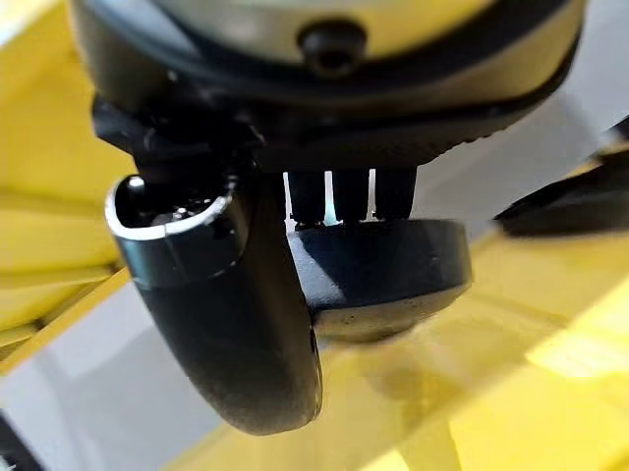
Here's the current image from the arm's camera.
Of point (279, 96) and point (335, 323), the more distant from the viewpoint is point (335, 323).
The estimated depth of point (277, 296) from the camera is 0.063 m.
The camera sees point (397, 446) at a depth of 0.241 m.
